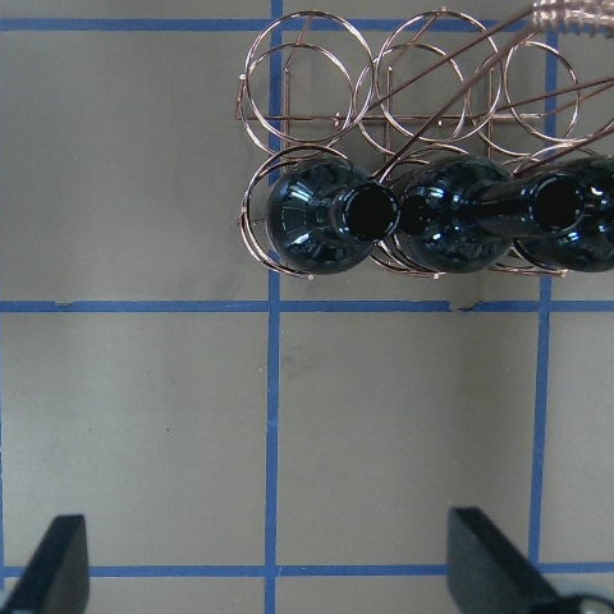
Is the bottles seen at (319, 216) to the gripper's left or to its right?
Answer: right
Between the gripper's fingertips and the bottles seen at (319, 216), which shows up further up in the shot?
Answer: the bottles seen at (319, 216)
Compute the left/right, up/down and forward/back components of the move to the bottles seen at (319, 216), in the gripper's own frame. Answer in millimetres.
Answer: right 39, then up 92, then forward 156
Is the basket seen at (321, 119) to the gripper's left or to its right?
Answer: right
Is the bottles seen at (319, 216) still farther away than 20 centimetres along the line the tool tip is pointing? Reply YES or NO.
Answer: NO
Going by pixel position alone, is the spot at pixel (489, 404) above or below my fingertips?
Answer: above
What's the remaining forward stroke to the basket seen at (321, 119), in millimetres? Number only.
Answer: 363
